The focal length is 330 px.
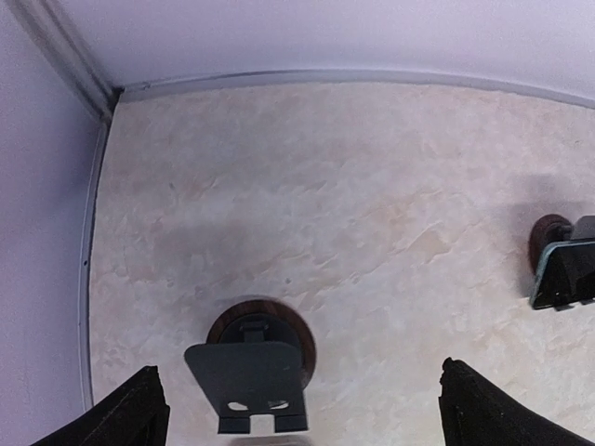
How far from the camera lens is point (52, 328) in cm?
25.2

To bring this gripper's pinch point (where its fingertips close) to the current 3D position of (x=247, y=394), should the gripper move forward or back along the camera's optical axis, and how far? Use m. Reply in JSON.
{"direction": "forward", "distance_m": 0.104}

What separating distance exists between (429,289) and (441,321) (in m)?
0.031

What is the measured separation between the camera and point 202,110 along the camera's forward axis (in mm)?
332

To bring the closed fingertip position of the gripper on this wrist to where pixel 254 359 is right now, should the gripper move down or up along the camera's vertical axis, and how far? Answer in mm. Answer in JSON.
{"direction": "down", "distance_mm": 26}

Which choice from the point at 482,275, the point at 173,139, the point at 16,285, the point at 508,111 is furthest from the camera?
the point at 508,111

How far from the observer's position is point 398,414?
0.810 ft

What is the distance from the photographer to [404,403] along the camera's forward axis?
250 mm

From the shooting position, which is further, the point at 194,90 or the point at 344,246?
the point at 194,90

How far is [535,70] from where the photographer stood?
34.6cm

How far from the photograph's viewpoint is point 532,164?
320 millimetres

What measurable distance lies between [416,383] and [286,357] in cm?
15.3

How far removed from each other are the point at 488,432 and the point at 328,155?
0.282m

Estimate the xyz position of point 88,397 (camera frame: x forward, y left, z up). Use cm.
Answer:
(25.3, 21.2, -17.6)

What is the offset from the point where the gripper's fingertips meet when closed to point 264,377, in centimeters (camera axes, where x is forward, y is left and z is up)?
(9.2, 2.2, -4.4)

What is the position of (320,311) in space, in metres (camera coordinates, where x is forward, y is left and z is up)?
(0.274, -0.019, -0.075)

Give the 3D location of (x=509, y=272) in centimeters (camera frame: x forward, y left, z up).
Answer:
(28.4, -21.5, -5.0)

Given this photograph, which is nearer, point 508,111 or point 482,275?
point 482,275

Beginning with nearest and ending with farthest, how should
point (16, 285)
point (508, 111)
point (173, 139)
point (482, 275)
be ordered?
point (16, 285) → point (482, 275) → point (173, 139) → point (508, 111)

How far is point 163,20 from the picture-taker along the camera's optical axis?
0.275m

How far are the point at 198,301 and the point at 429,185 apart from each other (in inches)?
9.70

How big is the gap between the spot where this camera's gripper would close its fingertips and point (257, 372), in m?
0.100

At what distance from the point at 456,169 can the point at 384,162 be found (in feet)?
0.263

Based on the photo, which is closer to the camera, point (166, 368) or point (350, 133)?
point (166, 368)

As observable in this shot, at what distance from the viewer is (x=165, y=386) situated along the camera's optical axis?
0.252m

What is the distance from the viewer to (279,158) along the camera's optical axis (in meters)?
0.315

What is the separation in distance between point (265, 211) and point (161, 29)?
0.745ft
